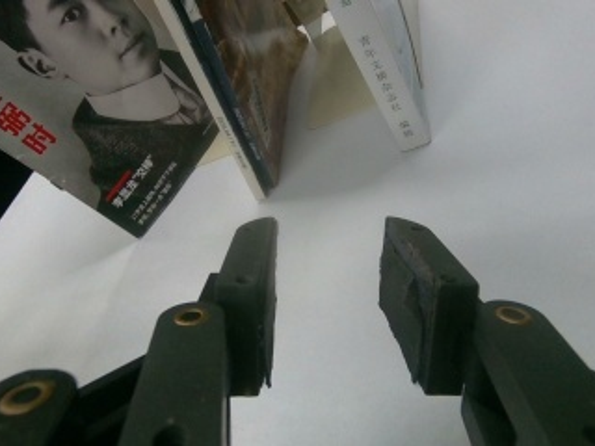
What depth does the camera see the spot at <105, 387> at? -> 0.064 metres.
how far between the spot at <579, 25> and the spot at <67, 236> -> 0.442 metres.
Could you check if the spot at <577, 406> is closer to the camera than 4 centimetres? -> No.
